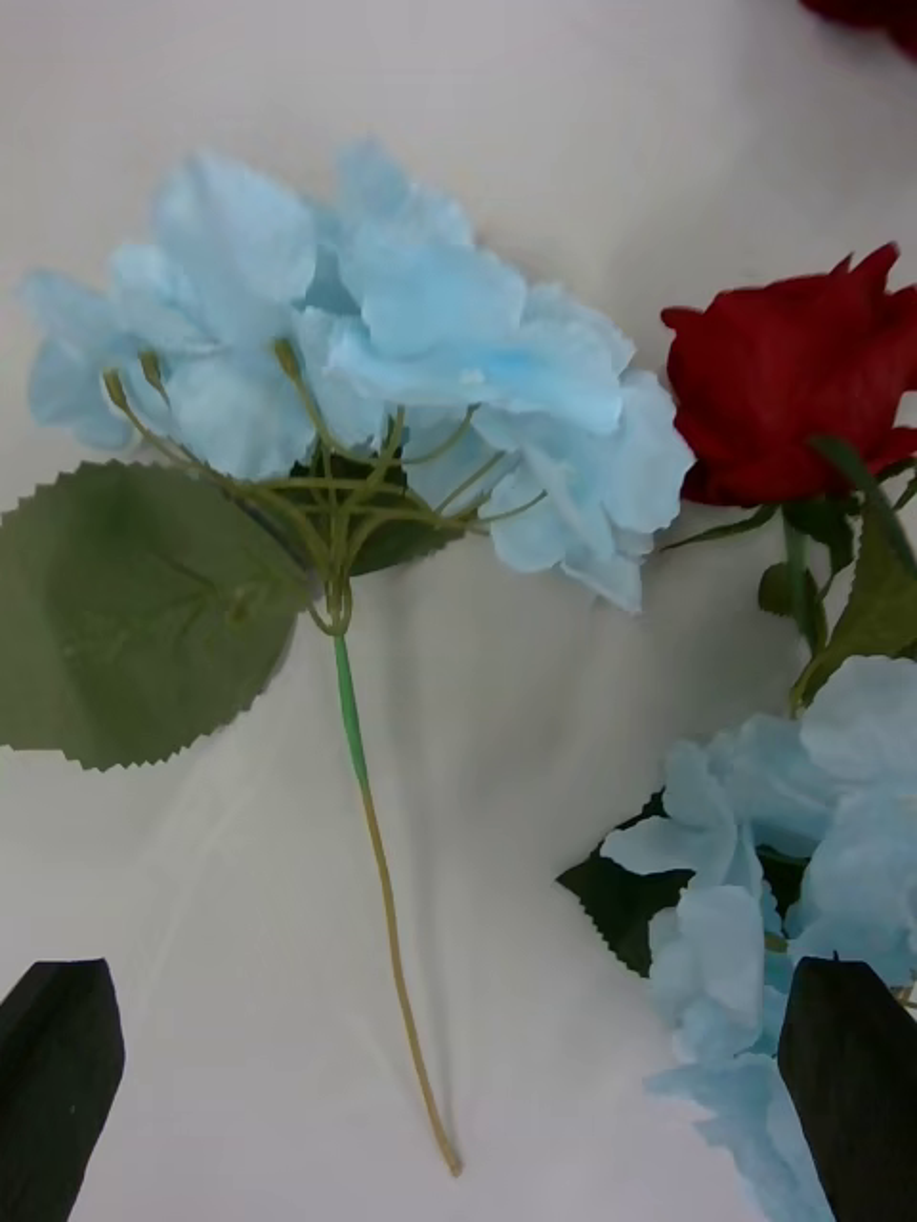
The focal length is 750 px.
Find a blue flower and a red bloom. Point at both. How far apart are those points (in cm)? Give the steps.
Blue flower: pixel (363, 363), depth: about 15.3 cm
Red bloom: pixel (793, 403), depth: about 19.3 cm
Difference across the image: about 10.6 cm
Depth difference = 19.3 - 15.3 = 4.0 cm
Total distance = sqrt(difference across the image^2 + depth difference^2) = sqrt(10.6^2 + 4.0^2) = 11.3 cm
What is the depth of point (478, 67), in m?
0.236
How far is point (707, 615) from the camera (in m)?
0.254
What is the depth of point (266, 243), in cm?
15.0
